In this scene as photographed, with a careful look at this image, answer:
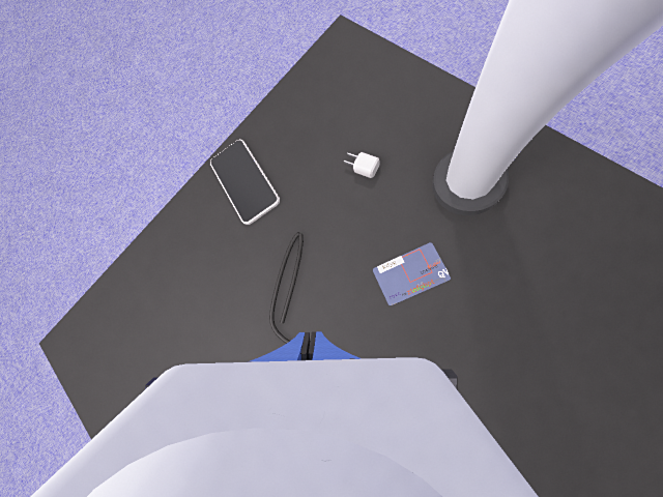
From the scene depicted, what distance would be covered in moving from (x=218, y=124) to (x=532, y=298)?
4.677ft

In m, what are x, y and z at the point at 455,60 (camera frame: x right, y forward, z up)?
(0.487, 1.186, 0.739)

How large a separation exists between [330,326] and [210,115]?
136.2cm

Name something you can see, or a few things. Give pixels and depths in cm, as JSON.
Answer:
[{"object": "card", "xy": [411, 273], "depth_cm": 39.5}, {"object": "phone", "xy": [244, 182], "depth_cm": 47.7}, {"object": "plug", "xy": [365, 165], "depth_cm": 42.1}]

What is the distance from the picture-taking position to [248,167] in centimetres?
48.2

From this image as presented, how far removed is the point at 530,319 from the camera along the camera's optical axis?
1.159 feet

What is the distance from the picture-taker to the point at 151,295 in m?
0.48

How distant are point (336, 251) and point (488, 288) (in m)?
0.20

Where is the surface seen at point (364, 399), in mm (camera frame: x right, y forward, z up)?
(8, 76, -38)

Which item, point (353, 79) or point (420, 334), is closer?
point (420, 334)

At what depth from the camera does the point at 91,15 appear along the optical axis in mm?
1798

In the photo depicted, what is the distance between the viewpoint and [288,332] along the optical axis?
415 millimetres

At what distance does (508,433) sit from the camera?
0.33 metres

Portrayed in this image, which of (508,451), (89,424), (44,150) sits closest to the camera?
(508,451)

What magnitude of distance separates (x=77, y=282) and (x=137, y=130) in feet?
2.53

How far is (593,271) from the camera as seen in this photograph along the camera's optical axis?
350 millimetres

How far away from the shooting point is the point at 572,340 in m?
0.34

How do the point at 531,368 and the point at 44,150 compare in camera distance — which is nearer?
the point at 531,368
